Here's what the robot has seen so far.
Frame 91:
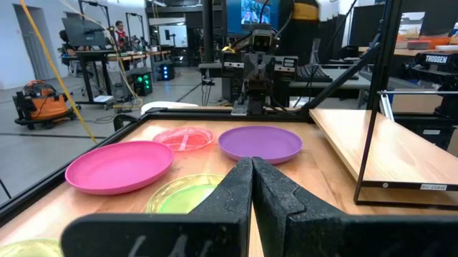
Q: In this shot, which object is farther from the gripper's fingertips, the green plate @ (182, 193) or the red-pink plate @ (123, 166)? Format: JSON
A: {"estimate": "red-pink plate"}
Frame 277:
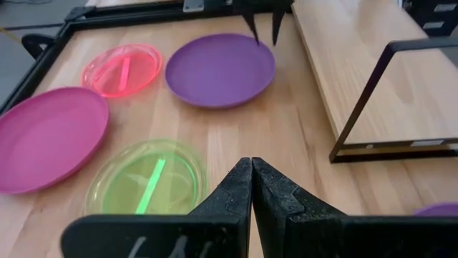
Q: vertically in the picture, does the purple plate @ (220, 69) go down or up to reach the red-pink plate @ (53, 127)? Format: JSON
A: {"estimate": "down"}
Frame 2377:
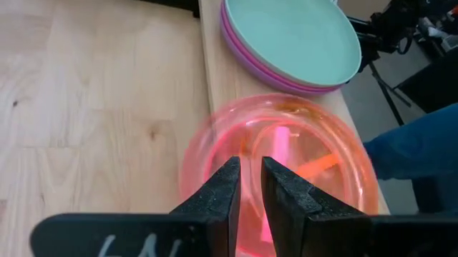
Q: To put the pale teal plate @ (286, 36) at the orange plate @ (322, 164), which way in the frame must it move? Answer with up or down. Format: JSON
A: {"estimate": "down"}
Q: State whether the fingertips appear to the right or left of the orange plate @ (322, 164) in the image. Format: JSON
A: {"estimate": "left"}
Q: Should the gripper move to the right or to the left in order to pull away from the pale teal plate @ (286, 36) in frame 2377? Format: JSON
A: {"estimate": "left"}
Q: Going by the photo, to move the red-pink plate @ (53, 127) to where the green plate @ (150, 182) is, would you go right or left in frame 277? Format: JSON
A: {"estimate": "right"}
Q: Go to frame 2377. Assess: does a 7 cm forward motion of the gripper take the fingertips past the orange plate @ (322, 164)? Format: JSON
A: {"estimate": false}
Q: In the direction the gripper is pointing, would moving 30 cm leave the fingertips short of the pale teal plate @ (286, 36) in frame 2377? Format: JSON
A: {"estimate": false}
